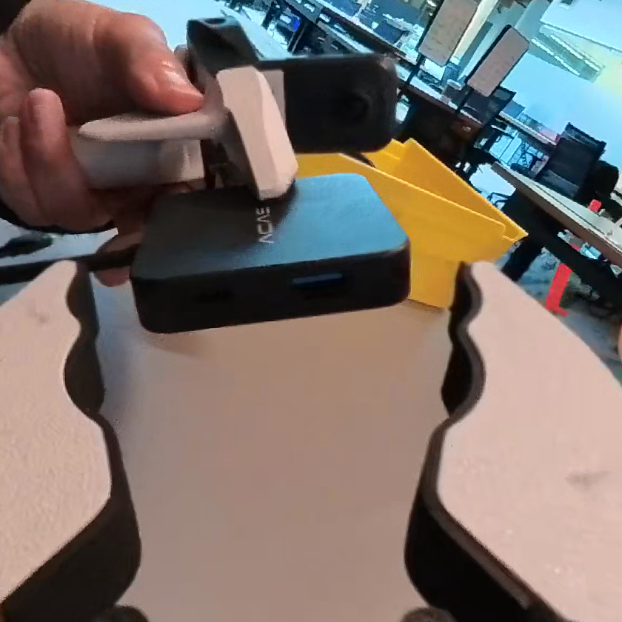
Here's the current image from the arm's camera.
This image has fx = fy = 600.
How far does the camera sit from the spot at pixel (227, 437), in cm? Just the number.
28.3

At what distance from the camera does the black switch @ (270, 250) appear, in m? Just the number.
0.128

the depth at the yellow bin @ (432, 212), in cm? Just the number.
48.7

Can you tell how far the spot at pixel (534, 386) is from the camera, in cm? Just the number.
9.3

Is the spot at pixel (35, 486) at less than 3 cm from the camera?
No

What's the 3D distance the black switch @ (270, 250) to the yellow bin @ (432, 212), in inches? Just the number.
15.0

